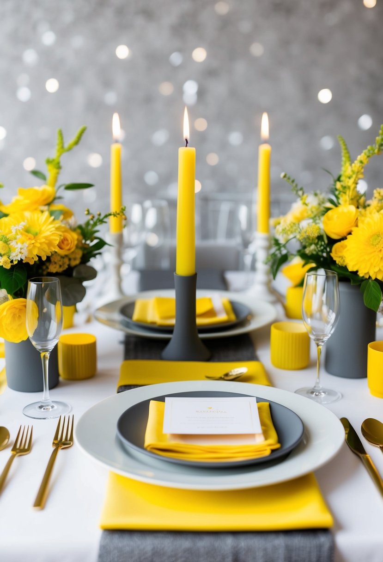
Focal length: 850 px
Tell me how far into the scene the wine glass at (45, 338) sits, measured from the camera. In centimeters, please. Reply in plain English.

107.3 cm or so.

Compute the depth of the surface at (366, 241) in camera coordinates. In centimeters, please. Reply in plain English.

Depth: 116.9 cm.

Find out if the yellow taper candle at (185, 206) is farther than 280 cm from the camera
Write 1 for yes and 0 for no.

0

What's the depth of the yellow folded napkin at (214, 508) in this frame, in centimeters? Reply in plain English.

Its depth is about 86.6 cm.

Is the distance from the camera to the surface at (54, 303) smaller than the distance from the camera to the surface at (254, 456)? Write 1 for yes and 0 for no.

0

